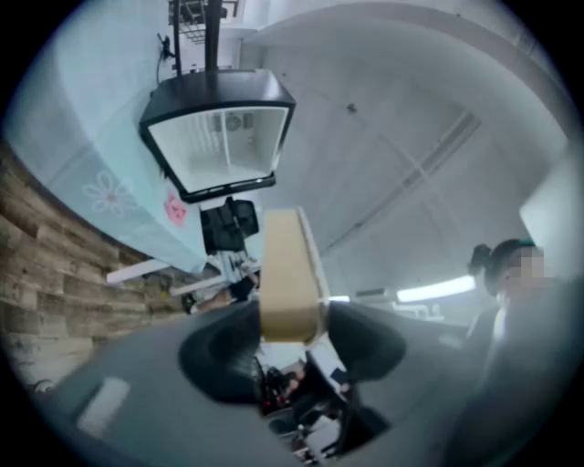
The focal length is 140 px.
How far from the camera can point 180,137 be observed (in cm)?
42.3

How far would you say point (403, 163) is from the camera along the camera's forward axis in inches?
69.15

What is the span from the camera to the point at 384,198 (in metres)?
2.283

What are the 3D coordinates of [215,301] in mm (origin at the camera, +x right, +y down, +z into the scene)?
(-841, 735, 1303)

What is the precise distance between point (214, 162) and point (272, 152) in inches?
12.08

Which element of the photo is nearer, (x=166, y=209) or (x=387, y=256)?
(x=166, y=209)

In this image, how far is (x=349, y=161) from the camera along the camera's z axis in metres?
2.771

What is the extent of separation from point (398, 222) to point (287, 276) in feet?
9.419

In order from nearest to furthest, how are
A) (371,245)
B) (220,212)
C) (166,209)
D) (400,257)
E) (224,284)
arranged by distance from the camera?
(166,209), (220,212), (224,284), (400,257), (371,245)

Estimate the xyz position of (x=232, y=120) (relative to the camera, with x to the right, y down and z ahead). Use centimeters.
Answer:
(-26.1, -49.0, 46.5)

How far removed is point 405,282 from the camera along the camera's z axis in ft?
7.423

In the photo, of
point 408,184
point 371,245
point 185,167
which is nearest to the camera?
point 185,167

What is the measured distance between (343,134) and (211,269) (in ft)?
11.682

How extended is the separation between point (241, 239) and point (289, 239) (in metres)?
1.070

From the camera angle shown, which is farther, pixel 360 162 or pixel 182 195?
pixel 360 162

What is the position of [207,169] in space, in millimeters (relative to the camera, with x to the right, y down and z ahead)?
(-415, -317, 571)

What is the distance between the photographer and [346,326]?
0.071 m

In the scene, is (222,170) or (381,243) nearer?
(222,170)

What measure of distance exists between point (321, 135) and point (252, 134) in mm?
3414

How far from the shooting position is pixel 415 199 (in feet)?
5.834

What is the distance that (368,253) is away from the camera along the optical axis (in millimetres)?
3052

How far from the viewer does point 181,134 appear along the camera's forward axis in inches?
16.28

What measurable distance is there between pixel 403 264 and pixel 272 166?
2962mm
